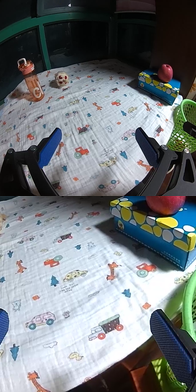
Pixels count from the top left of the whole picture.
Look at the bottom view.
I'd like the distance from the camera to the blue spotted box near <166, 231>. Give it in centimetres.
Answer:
29.4 cm, roughly.
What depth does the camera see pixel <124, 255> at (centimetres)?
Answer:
38.0 cm or so.
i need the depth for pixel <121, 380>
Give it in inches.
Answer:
Approximately 20.5 in.
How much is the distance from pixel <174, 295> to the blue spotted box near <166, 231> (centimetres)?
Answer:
They're about 11.7 cm apart.
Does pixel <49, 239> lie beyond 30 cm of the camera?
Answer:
yes
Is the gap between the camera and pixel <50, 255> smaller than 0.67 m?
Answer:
yes
